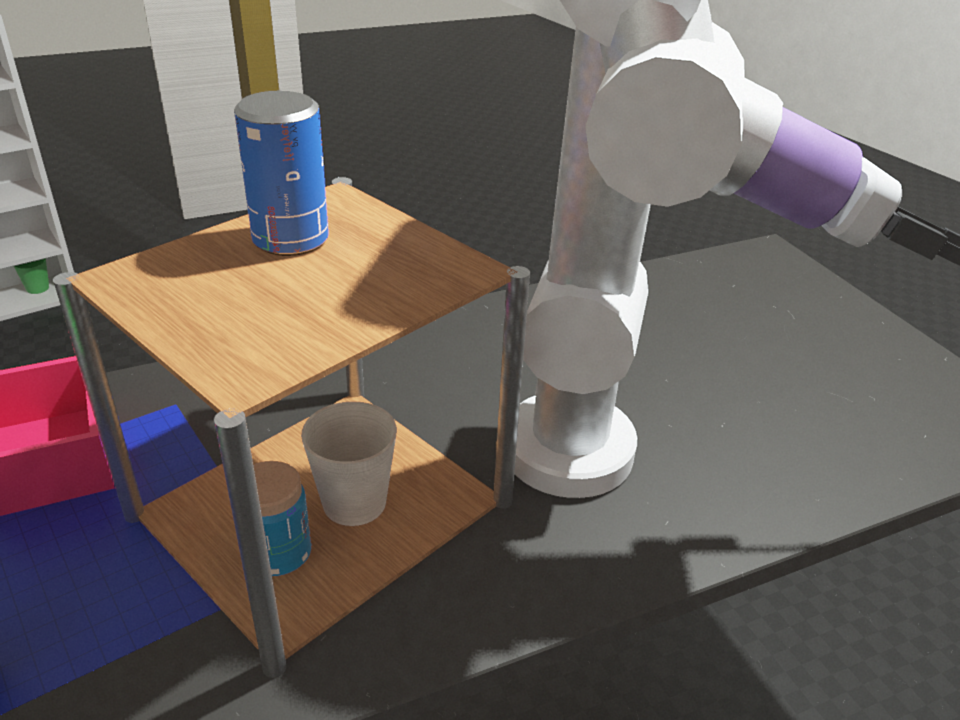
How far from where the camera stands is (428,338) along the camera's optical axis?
1.116m

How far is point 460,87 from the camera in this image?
4317 millimetres

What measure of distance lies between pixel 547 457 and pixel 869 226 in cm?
38.7

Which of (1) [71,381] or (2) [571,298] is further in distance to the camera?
(1) [71,381]

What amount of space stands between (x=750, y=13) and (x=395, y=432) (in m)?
4.032

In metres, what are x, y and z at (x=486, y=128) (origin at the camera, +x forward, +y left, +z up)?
(3.883, -0.029, 1.046)

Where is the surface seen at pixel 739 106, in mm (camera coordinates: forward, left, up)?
(582, -176, 172)

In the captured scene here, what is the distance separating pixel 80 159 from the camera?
3.464 m

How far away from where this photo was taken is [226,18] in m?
2.760

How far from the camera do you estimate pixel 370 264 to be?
2.377 feet

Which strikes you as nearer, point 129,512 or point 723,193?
point 723,193

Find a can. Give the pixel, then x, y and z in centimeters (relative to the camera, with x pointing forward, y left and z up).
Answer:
(283, 171), at (68.3, 15.6, 15.0)

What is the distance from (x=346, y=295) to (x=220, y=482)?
0.312 metres

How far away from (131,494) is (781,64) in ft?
13.270

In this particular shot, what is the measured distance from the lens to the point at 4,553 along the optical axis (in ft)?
2.649

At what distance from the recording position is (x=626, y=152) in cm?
61.6

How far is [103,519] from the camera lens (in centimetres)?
84.6

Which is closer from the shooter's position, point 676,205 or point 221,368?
point 221,368
